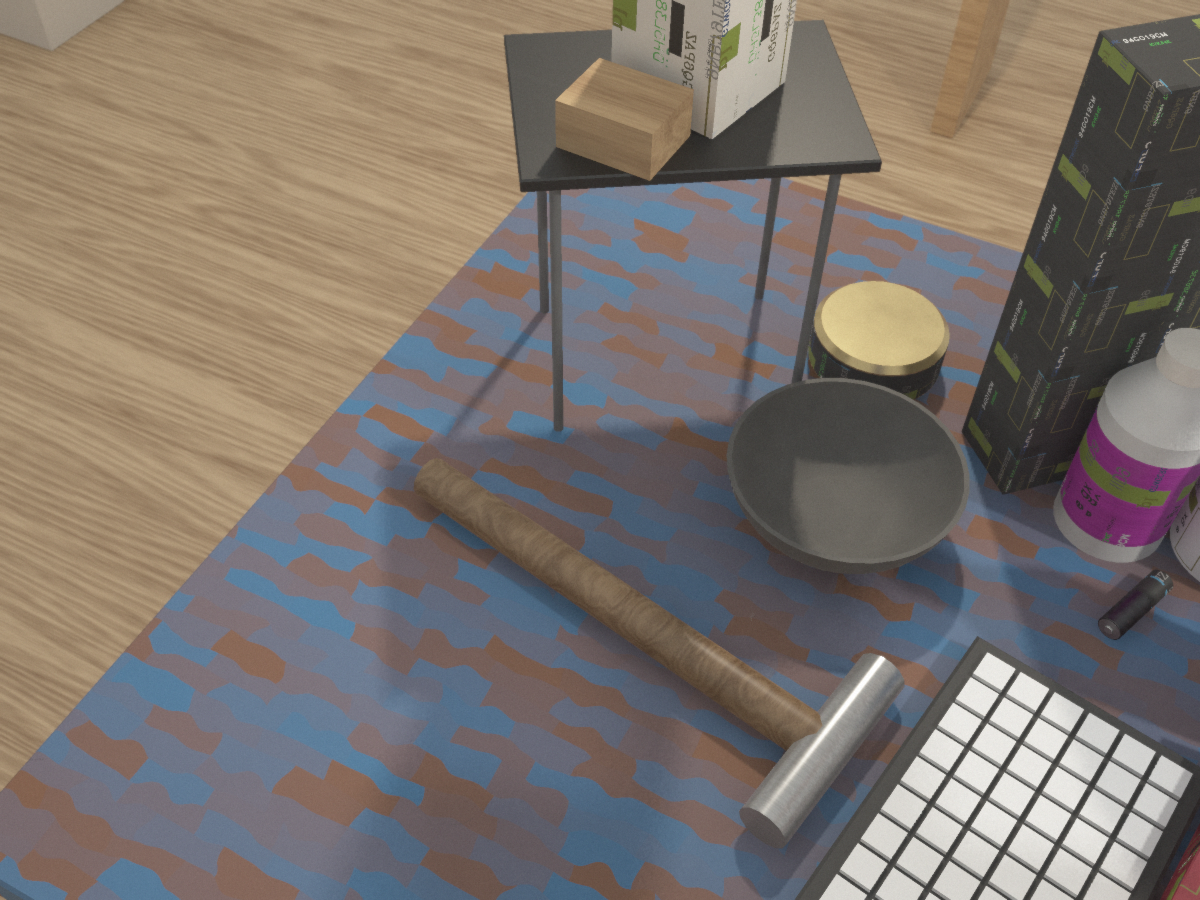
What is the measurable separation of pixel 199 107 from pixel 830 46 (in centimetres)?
154.9

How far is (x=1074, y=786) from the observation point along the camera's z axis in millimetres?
624

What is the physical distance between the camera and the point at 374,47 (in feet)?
7.034

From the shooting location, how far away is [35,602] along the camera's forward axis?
1.417 m

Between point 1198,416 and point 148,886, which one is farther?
point 1198,416

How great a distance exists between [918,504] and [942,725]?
0.476 feet

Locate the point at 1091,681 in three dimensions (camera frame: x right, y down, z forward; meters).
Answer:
(0.261, 0.123, 0.681)

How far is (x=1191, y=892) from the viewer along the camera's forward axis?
0.567 meters

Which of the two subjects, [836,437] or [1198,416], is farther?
[836,437]

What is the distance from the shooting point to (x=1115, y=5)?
2265 mm

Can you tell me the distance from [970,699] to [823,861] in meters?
0.119

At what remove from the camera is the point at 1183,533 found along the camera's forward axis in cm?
71.9

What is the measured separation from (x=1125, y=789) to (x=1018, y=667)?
7.9 centimetres

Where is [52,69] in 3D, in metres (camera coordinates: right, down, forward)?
(-0.891, -0.619, 2.088)

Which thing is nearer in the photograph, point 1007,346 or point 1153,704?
point 1153,704

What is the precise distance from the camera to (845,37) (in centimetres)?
218.5

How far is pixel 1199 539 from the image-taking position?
70.5 centimetres
